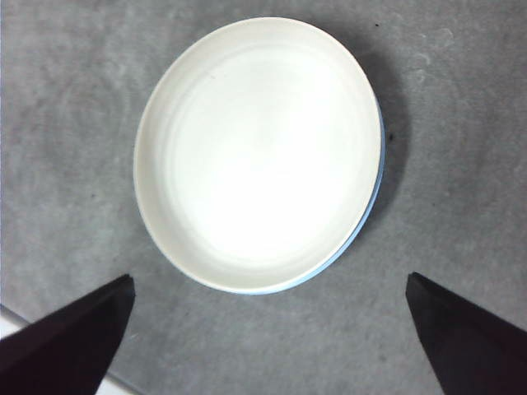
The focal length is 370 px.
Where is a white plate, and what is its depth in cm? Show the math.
Location: (258, 158)
Opposite edges: (258, 18), (258, 293)
Size in the image = 293 - 18 = 275 px
Actual size ≈ 20.8 cm
Depth = focal length · actual size / size in the image = 370 · 20.8 / 275 = 28.0 cm
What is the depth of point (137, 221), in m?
0.357
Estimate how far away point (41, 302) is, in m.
0.403
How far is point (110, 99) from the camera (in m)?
0.395
